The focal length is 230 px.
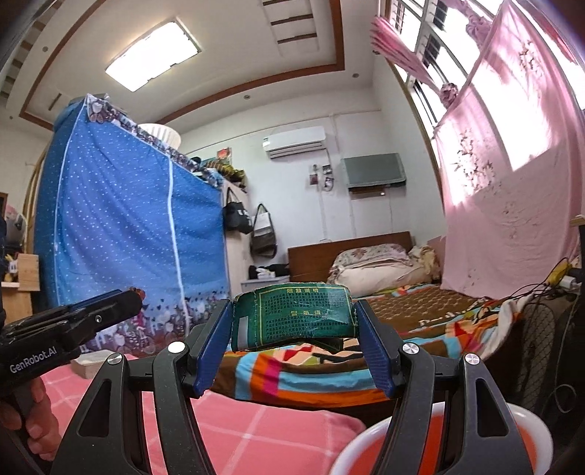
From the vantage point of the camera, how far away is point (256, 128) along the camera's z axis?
3005 mm

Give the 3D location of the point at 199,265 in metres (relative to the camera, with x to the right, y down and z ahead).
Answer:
(-0.653, 0.197, 1.497)

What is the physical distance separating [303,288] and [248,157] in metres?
3.121

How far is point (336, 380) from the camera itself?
0.494 meters

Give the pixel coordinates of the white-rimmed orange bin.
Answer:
(529, 443)

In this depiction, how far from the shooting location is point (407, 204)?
243.2 centimetres

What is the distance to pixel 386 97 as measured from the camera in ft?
7.399

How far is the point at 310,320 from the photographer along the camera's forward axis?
0.100 meters

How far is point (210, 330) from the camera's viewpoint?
8.3 centimetres

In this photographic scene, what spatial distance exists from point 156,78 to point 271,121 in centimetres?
182.1

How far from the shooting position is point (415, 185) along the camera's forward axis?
83.02 inches

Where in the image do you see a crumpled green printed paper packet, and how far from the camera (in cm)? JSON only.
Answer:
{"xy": [292, 314], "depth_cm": 10.1}

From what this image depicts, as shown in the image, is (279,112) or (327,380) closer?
(327,380)

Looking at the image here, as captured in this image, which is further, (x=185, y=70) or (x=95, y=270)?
(x=185, y=70)

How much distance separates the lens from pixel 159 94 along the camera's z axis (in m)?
2.387

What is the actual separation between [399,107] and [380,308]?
6.773 feet

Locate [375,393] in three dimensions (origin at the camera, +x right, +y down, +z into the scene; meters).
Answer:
(0.210, 0.389, 0.442)

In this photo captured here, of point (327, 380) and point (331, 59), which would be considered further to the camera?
point (331, 59)

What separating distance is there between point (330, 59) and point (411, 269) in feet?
9.013
